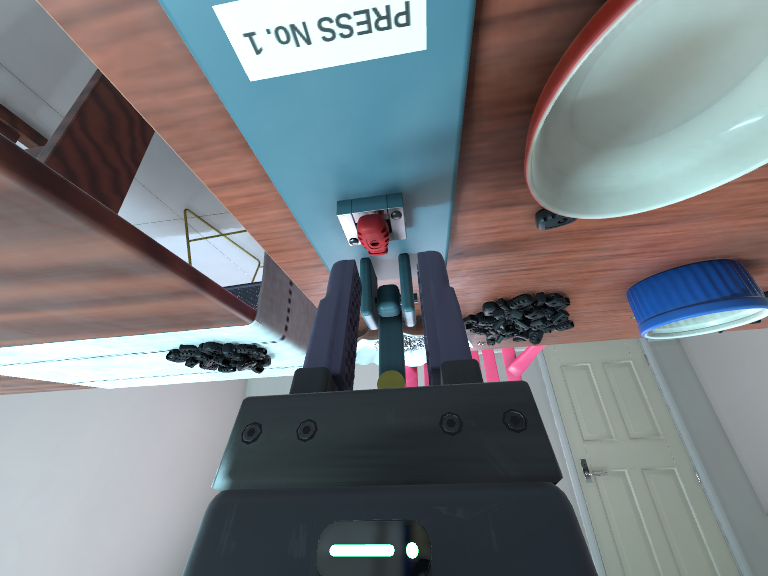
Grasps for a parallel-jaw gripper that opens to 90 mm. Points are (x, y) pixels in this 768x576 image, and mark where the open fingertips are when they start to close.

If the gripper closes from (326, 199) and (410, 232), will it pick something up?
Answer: No

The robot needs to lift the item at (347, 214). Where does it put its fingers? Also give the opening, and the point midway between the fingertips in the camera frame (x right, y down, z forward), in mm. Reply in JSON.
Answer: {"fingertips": [[323, 227], [425, 214]], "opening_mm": 57, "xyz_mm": [-6, -37, 162]}

